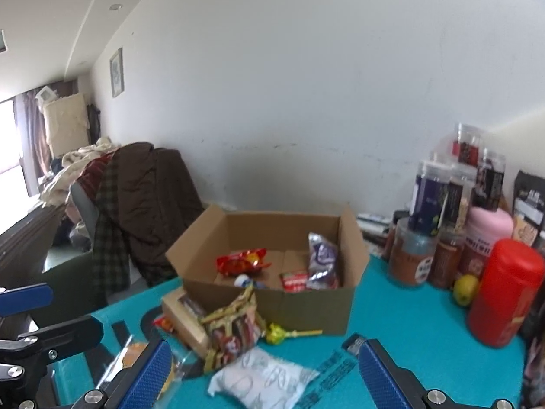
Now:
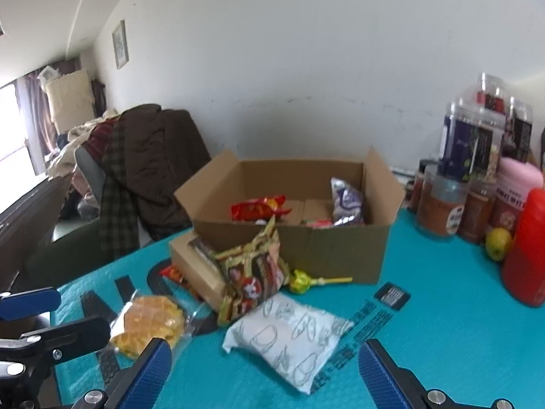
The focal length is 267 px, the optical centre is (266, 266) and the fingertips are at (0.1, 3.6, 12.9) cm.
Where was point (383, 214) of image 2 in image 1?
[352, 273]
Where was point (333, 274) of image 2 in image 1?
[305, 328]
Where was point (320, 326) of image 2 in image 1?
[289, 376]
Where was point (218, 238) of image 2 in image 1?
[204, 295]
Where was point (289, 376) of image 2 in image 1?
out of view
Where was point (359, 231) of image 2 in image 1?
[327, 293]
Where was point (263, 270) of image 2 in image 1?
[241, 330]
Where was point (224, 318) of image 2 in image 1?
[209, 367]
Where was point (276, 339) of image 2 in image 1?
[252, 387]
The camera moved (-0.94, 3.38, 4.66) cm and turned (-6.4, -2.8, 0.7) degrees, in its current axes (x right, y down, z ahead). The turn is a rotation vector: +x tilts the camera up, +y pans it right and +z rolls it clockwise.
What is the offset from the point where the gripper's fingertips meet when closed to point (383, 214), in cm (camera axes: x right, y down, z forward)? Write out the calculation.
Match in image 1: (352, 273)
Lens distortion: too large to triangulate
Estimated depth ≈ 30.3 cm
Right of the camera ≈ 14.5 cm
Down from the camera ≈ -6.4 cm
From the fingertips = (right, down, depth) - fingertips = (14.5, -6.4, 30.3) - (0.1, 3.6, 12.9) = (14.4, -10.0, 17.4) cm
If I closed now, would that point be between the fingertips? no
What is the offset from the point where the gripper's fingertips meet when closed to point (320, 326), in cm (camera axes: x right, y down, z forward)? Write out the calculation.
Match in image 1: (289, 376)
Lens distortion: small
Without the rotation = (289, 376) rotated by (6.4, 2.8, -0.7) degrees = (302, 343)
Disparity in x = 302 - 320 = -18 px
Pixels from centre = 302 - 266 = 36 px
Depth = (focal length * move right - pixels from centre * move ahead) / disparity = (267 * (-0.94) - 36 * 4.66) / (-18) = (-250.98 - 167.76) / (-18) = -418.74 / (-18) = 23.3 cm
Right of the camera ≈ 4.9 cm
Down from the camera ≈ 5.4 cm
From the fingertips = (right, down, depth) - fingertips = (4.9, 5.4, 23.3) - (0.1, 3.6, 12.9) = (4.8, 1.8, 10.4) cm
If I closed now, would that point be between the fingertips? no
